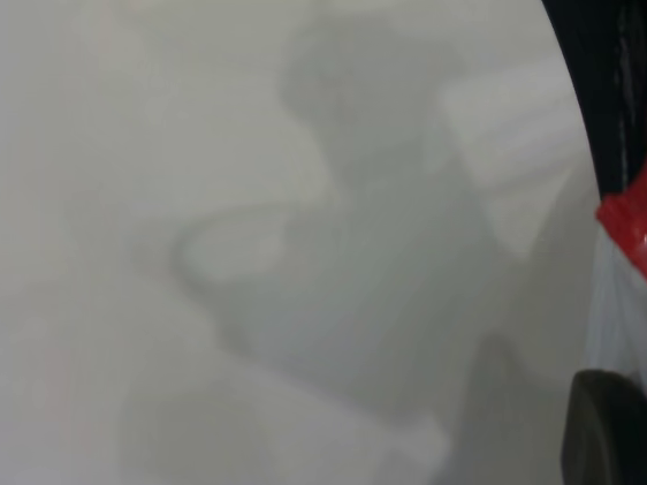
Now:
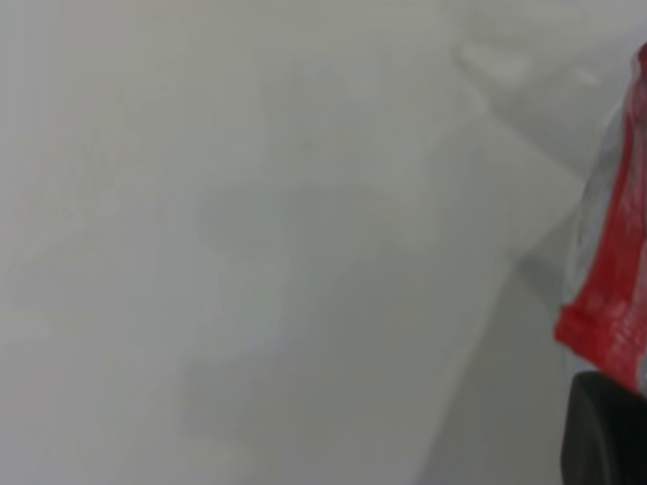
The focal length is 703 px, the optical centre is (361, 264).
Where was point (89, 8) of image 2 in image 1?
out of view
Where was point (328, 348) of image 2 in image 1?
[183, 476]
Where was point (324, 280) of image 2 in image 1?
[175, 392]
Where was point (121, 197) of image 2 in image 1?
out of view
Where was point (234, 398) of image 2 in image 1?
out of view
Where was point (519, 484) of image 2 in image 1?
out of view
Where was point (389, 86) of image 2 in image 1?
[239, 154]
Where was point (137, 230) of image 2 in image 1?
out of view
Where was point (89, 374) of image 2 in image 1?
out of view
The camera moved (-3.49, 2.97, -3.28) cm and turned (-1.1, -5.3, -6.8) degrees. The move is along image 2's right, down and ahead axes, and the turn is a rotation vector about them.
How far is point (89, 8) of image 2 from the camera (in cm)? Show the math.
In image 1: out of view, so can't triangulate
Depth ≈ 40.1 cm
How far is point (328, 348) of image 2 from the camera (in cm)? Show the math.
In image 1: (183, 476)
Lens distortion: small
Without the rotation = (183, 476) rotated by (1.1, 5.3, 6.8) degrees = (229, 439)
Parallax in x = 229 - 328 = -99 px
Pixels from centre = 229 - 361 = -132 px
Depth = (focal length · move right - pixels from centre · move ahead) / parallax = (703 · (-3.49) - (-132) · (-3.28)) / (-99) = (-2453.47 - 432.96) / (-99) = -2886.43 / (-99) = 29.2 cm
